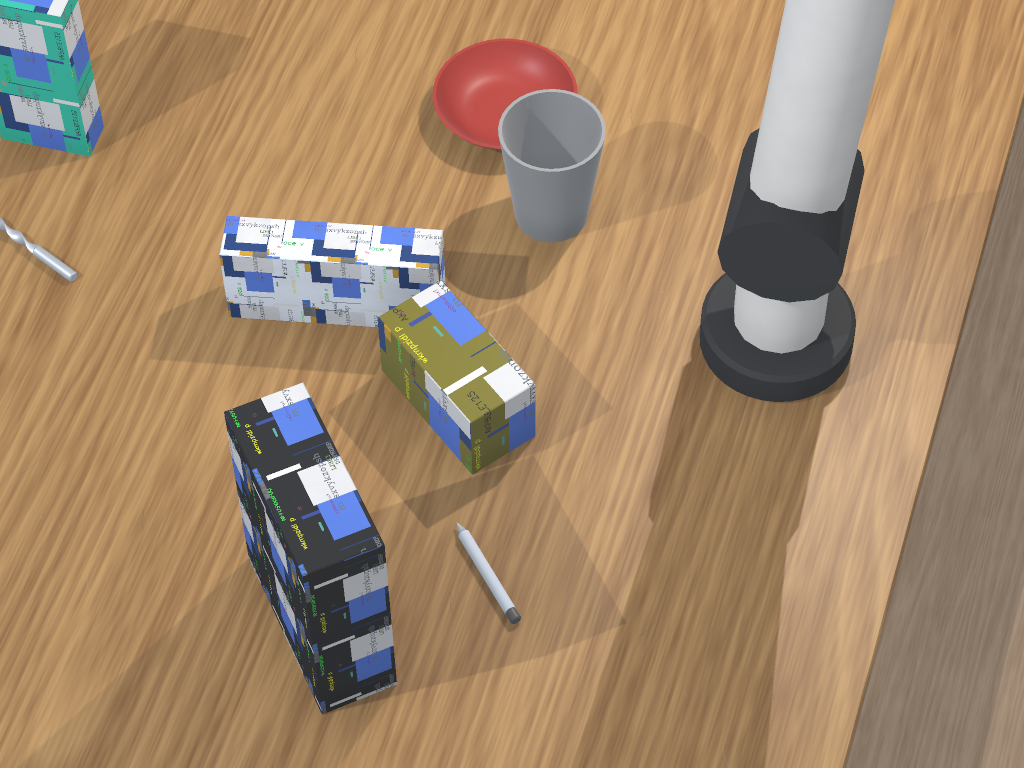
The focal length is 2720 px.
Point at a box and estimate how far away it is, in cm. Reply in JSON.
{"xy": [325, 269], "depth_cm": 217.8}
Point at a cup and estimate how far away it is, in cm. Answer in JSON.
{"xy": [551, 144], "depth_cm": 228.0}
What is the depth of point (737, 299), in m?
2.164
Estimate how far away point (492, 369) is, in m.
2.122
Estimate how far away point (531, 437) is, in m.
2.171
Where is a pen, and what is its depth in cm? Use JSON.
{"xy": [488, 575], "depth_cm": 209.1}
